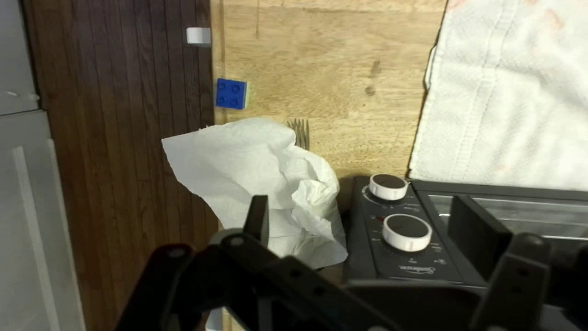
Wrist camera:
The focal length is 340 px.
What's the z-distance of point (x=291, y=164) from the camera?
around 418 mm

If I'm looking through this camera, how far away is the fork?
around 445 mm

